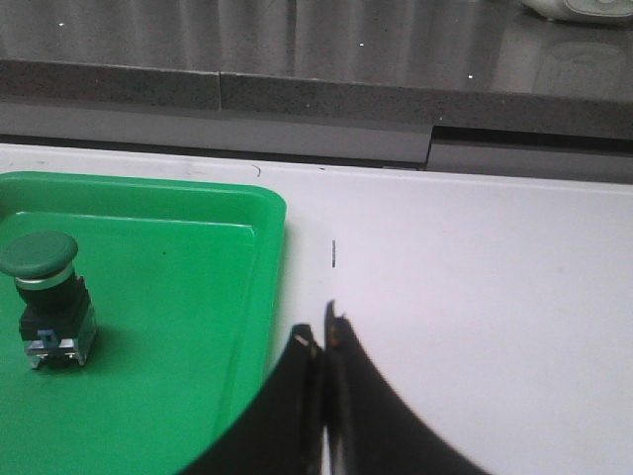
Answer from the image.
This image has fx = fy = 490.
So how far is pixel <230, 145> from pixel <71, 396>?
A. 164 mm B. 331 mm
B.

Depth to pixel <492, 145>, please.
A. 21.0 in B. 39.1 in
A.

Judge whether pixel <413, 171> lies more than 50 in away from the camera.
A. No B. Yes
A.

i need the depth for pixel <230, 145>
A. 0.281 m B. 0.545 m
B.

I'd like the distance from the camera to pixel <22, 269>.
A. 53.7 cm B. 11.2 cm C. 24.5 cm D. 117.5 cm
C.

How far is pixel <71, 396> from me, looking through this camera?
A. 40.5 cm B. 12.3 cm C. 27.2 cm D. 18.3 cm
C.

